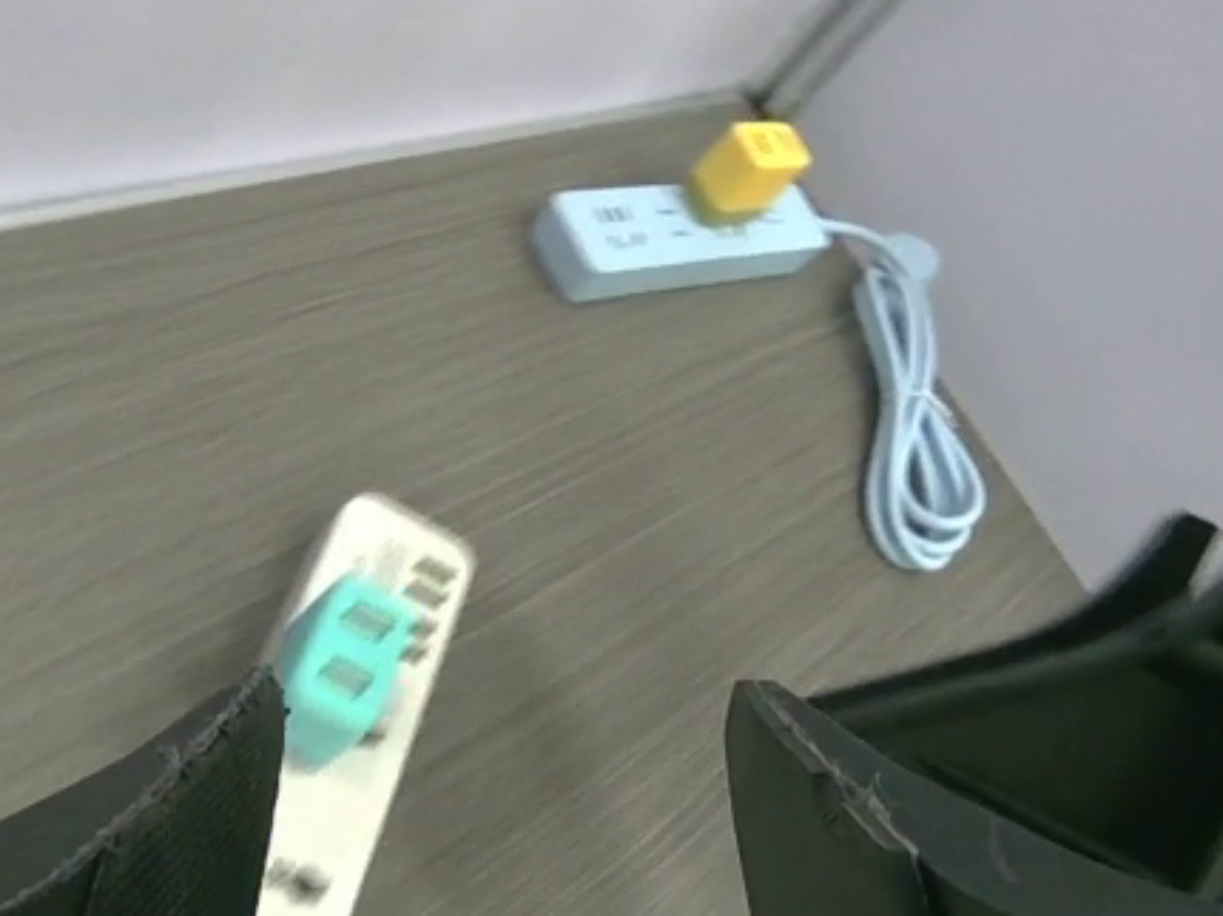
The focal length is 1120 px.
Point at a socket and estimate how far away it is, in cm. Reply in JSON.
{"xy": [607, 243], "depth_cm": 49.3}
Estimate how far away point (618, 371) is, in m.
0.501
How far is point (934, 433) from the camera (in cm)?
56.5
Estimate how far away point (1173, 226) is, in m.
0.571
